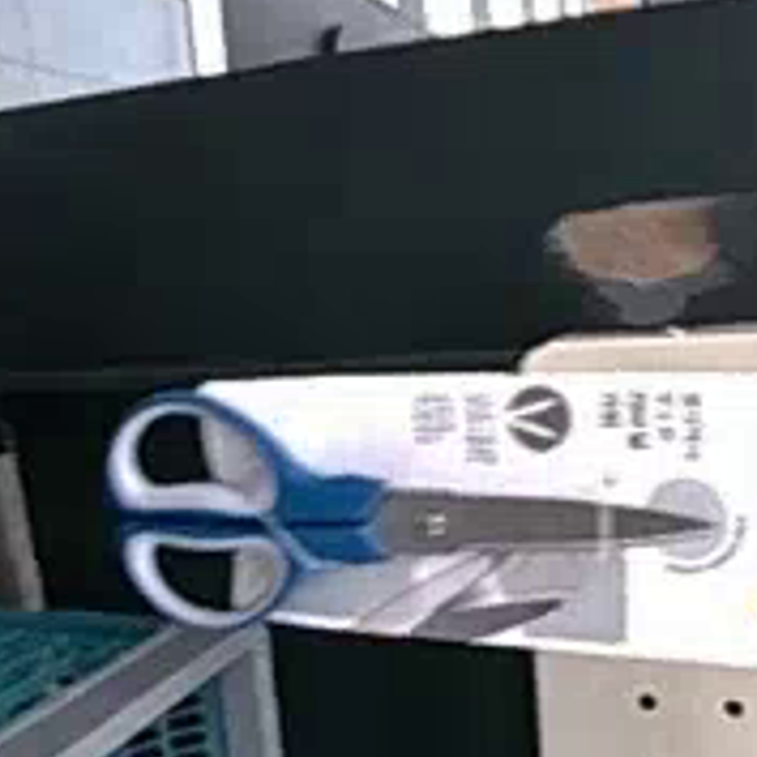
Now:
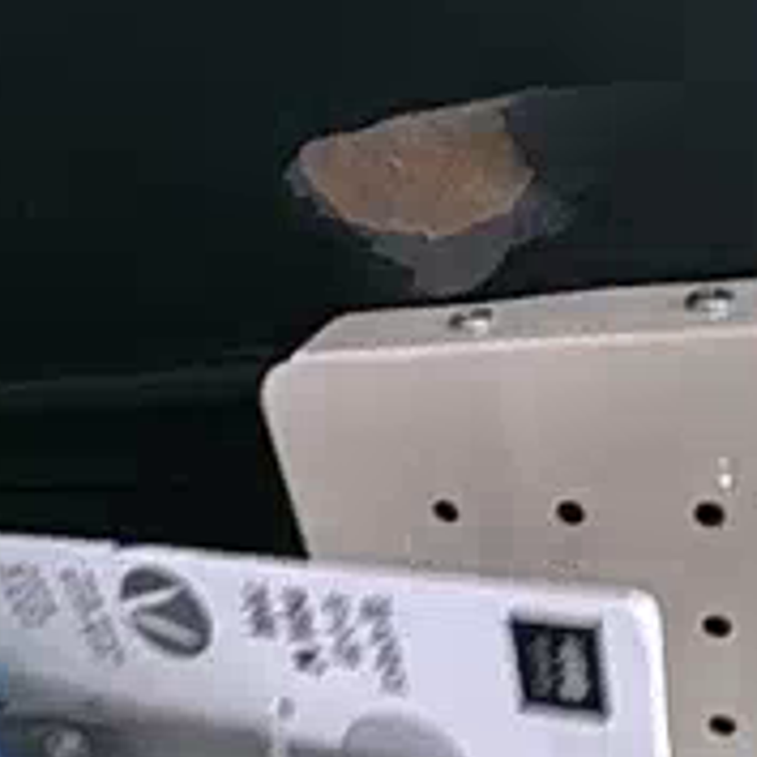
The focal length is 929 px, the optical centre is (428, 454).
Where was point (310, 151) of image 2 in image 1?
[565, 221]
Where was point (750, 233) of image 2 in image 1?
out of view
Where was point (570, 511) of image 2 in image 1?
hidden
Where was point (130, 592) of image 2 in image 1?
[517, 405]
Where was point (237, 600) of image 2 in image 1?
[593, 405]
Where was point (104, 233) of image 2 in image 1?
[395, 269]
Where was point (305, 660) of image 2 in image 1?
[632, 444]
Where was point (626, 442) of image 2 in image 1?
out of view
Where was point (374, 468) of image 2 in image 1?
hidden
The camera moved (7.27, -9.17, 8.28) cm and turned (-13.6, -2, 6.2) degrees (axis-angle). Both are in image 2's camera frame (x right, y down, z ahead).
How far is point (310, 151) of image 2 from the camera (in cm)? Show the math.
Match in image 1: (565, 221)
Lens distortion: small
Without the rotation = (565, 221) rotated by (13.6, 2, -6.2) degrees = (572, -53)
Shift in x = 572 - 310 = 262 px
Pixels from centre = 572 - 428 = 144 px
Depth = (focal length * move right - pixels from centre * move ahead) / shift = (929 * 7.27 - 144 * 8.28) / 262 = (6753.83 - 1192.32) / 262 = 5561.51 / 262 = 21.2 cm
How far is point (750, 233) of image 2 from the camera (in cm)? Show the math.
Match in image 1: out of view, so can't triangulate
Depth ~ 19.1 cm
